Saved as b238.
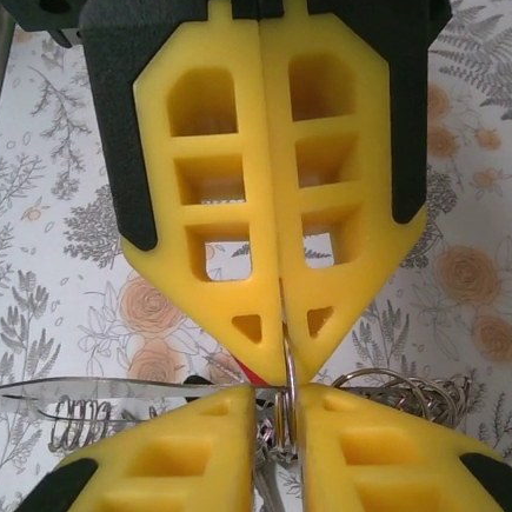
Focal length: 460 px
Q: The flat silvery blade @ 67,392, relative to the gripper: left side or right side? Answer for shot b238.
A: Measured against the claw, the flat silvery blade @ 67,392 lies left.
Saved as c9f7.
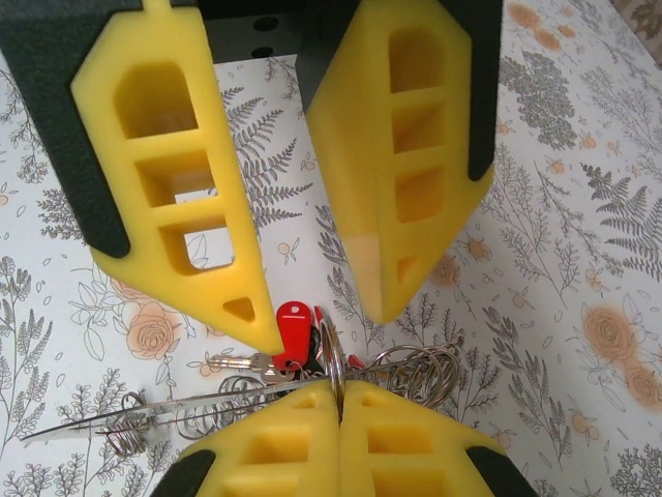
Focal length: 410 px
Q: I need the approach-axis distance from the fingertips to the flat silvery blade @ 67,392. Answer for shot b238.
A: The axial distance from the jaws to the flat silvery blade @ 67,392 is 113 millimetres.
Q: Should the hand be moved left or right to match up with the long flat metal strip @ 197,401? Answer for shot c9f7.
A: To bring the tool in line with the long flat metal strip @ 197,401, nudge it left.
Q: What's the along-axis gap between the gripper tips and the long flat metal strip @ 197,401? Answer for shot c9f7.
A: The gripper's remaining advance to be level with the long flat metal strip @ 197,401 is 103 millimetres.
